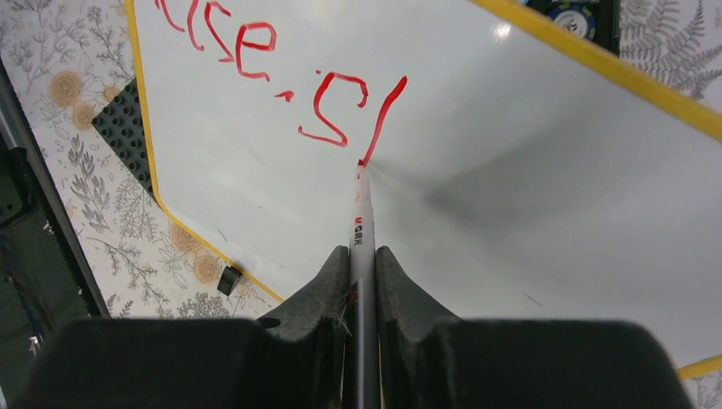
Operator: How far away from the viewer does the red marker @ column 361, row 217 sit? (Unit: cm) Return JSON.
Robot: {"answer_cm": 15}
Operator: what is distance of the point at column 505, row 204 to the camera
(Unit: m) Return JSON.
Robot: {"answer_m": 0.17}
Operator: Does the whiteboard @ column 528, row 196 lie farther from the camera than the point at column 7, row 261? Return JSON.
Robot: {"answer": false}
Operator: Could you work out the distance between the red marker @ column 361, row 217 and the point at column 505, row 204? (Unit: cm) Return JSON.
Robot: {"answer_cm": 7}
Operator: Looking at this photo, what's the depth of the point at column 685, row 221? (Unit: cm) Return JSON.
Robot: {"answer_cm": 14}
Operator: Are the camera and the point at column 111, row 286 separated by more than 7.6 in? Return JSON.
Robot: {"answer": true}
